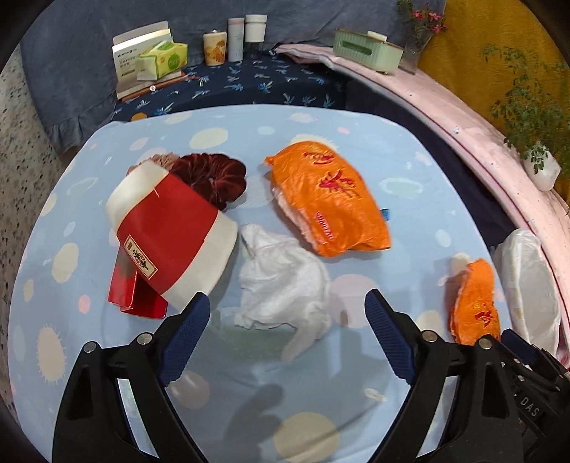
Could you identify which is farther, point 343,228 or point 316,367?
point 343,228

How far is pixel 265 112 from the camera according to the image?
31.0 cm

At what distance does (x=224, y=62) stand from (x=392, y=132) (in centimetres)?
66.3

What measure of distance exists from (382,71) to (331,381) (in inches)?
28.81

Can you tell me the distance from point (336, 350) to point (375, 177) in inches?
7.85

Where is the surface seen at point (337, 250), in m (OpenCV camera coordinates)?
(0.039, 0.015, 0.161)

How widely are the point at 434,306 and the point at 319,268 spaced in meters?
0.124

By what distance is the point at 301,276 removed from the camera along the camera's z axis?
0.444ft

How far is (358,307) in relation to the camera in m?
0.156

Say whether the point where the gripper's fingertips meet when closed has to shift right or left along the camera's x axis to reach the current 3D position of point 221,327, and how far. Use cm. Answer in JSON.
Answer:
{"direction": "left", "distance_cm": 4.5}

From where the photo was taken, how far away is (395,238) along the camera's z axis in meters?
0.196

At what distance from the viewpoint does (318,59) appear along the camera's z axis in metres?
0.528

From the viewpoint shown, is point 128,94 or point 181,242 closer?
point 181,242

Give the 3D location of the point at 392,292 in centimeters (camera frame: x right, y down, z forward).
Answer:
(9.0, 5.2, 16.5)

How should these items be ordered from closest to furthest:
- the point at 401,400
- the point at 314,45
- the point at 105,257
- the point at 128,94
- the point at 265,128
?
the point at 401,400, the point at 105,257, the point at 265,128, the point at 128,94, the point at 314,45

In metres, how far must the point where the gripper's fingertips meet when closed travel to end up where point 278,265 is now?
0.018

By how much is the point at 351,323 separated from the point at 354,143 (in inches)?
9.45

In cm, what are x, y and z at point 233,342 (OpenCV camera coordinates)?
(-3.6, 7.7, 13.5)

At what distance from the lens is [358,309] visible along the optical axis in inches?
6.12

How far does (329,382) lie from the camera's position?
0.406ft

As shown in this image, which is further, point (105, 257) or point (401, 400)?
point (105, 257)

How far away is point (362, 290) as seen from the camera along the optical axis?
6.46 inches

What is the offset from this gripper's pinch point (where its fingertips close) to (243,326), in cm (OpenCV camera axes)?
(-2.9, 3.2, 1.1)

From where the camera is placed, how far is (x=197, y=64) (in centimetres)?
60.0

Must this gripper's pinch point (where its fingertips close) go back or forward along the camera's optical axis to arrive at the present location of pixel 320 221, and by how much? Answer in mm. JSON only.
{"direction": "forward", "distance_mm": 37}

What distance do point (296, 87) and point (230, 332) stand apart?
0.624 metres

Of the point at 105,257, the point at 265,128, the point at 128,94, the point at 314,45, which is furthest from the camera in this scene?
the point at 314,45
